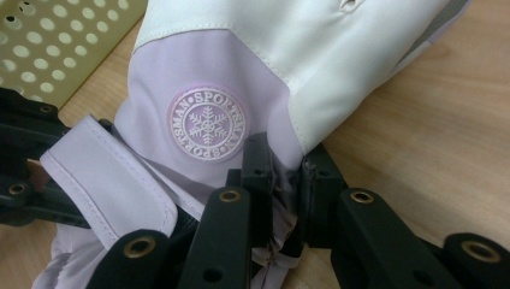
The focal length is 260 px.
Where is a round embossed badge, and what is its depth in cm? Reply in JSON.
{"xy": [207, 116], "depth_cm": 8.8}
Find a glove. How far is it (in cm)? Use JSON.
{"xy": [248, 68], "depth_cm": 8.7}
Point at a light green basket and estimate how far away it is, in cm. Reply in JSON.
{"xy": [60, 34], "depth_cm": 22.2}
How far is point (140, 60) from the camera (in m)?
0.09
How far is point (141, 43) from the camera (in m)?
0.09
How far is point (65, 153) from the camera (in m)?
0.09
